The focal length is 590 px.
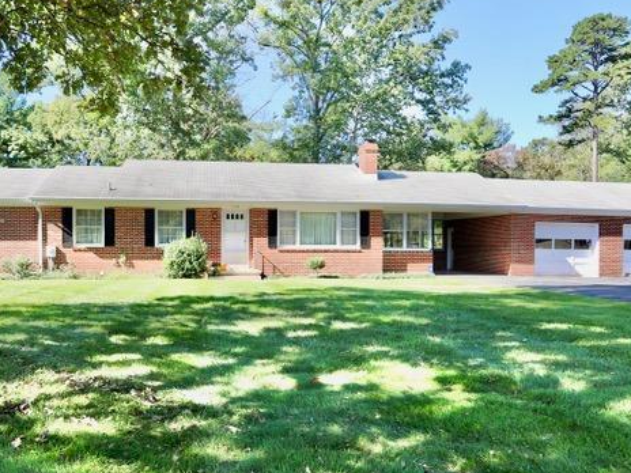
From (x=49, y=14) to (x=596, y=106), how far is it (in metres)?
41.3

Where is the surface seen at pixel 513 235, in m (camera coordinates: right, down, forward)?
(7.53, -0.02, 22.97)

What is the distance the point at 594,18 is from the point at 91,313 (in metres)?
41.8

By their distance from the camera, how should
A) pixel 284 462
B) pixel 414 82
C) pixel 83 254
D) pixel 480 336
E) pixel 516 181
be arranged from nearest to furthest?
1. pixel 284 462
2. pixel 480 336
3. pixel 83 254
4. pixel 516 181
5. pixel 414 82

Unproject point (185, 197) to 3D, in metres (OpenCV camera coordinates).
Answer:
(-4.37, -1.30, 19.89)

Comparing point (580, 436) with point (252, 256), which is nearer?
point (580, 436)

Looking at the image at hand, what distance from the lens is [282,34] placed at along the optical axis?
34.7 metres

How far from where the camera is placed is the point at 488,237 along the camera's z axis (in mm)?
24975

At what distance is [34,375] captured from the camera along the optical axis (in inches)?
206

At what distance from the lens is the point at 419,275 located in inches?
854

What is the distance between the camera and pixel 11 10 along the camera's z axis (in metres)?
8.74

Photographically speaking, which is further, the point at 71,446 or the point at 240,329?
the point at 240,329

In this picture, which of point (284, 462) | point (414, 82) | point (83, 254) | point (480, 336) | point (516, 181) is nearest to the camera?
point (284, 462)

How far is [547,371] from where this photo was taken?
5.51 metres

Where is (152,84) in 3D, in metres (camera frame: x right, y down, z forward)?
(-2.47, -2.30, 9.01)

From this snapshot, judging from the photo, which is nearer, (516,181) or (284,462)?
(284,462)

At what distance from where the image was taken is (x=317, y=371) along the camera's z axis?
5684 mm

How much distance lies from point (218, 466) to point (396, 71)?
112 feet

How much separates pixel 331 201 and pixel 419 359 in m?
15.0

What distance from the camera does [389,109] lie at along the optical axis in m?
35.1

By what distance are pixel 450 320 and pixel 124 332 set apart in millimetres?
4620

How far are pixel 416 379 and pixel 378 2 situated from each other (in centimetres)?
3325

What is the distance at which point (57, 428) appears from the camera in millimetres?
3877
